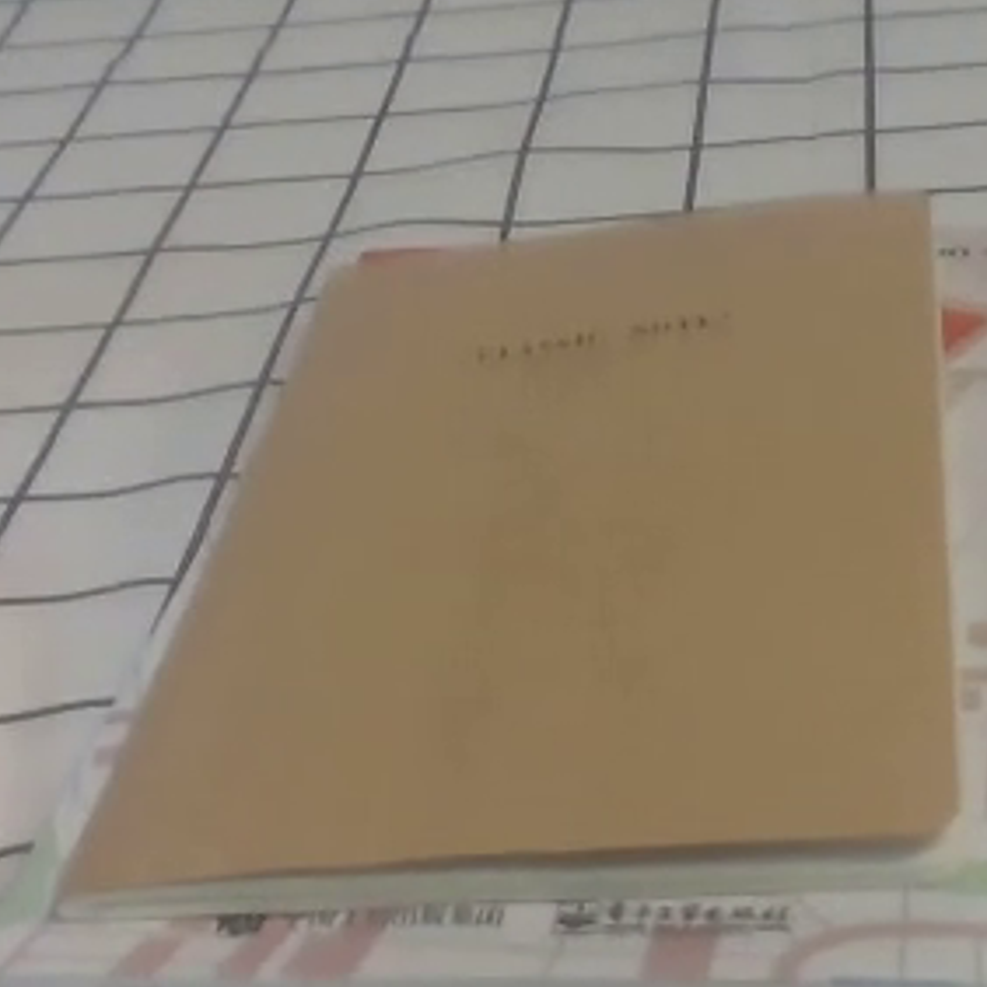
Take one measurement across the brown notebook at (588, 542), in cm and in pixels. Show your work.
True size ≈ 13.9 cm
Edge pixels: (206, 570), (943, 517)
Size in the image = √((943 − 206)² + (570 − 517)²) = 739 px
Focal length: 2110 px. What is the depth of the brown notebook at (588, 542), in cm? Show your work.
Depth = focal length × true size ÷ size in the image = 2110 × 13.9 ÷ 739 = 39.7 cm
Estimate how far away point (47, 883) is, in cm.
34.4
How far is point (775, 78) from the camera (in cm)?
61.1
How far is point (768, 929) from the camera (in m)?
0.317
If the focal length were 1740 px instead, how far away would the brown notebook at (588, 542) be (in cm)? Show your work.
Depth = focal length × true size ÷ size in the image = 1740 × 13.9 ÷ 739 = 32.7 cm
